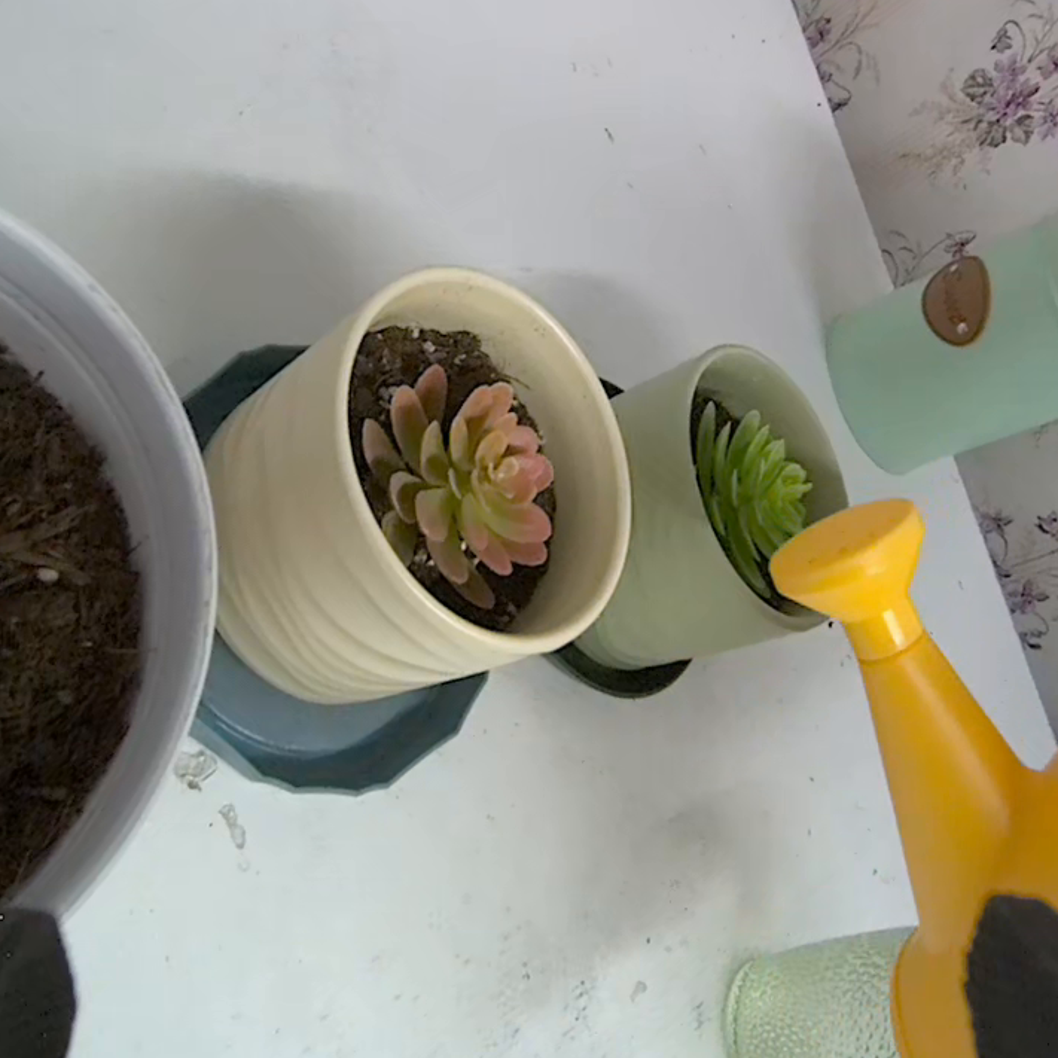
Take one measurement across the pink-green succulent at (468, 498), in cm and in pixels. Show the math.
True size ≈ 5.6 cm
Edges: (408, 387), (508, 570)
Apparent size = √((508 - 408)² + (570 - 387)²) = 209 px
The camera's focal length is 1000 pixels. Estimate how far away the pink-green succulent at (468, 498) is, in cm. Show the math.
Depth = focal length × true size / apparent size = 1000 × 5.6 / 209 = 26.8 cm
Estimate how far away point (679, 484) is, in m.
0.336
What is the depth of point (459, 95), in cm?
47.4
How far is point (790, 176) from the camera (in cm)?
68.7
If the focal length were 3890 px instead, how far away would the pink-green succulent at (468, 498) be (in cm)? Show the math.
Depth = focal length × true size / apparent size = 3890 × 5.6 / 209 = 104.2 cm
